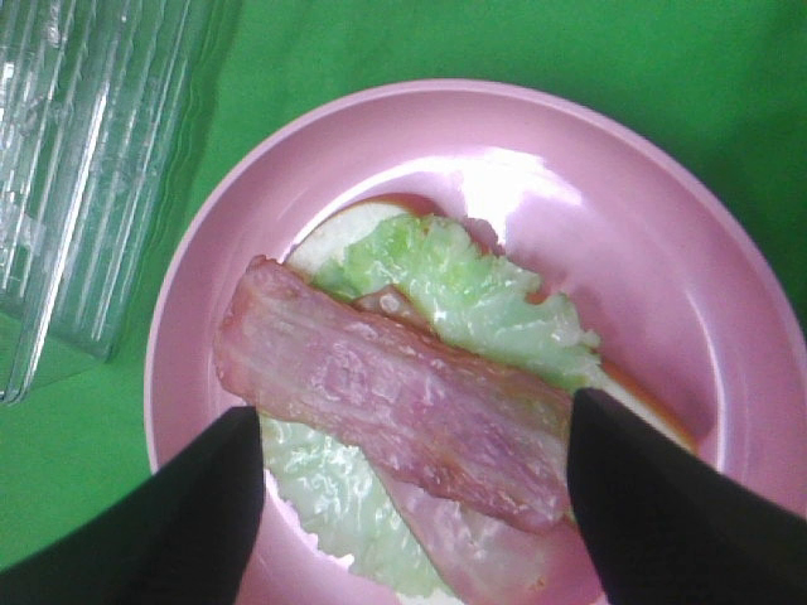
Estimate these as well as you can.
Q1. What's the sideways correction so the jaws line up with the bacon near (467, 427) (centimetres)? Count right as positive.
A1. 2.0

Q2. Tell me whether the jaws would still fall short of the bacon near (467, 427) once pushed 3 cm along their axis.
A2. yep

